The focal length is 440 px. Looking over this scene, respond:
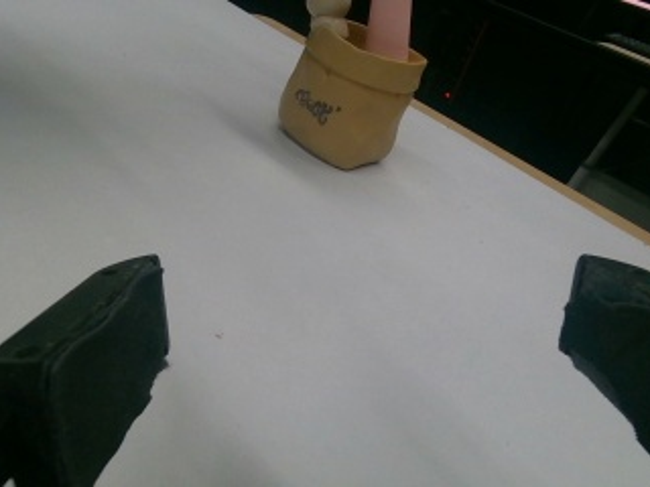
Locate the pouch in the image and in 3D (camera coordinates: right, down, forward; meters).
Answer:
[346,96], at (0.013, -0.090, 0.271)

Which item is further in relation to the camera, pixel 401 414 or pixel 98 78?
pixel 98 78

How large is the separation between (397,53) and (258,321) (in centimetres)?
20.8

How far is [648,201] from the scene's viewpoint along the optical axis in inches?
56.42

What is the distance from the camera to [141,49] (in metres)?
0.37

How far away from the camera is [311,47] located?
27.7 centimetres

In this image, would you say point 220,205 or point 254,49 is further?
point 254,49

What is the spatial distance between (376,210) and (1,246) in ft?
0.62

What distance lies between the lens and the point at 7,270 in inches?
6.25

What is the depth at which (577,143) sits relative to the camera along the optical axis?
148.3cm

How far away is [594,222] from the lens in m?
0.36

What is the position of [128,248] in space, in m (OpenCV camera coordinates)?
(-0.082, 0.002, 0.185)

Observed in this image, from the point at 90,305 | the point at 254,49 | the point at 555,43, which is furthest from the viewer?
the point at 555,43

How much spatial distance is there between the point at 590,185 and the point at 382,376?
1.61 meters

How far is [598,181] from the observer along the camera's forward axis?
1.48m

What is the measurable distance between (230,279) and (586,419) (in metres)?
0.16

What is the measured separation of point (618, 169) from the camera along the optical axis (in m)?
1.46

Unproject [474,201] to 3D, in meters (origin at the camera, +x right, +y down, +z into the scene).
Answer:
(0.109, -0.031, 0.323)

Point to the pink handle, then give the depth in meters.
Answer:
[386, 27], 0.280 meters
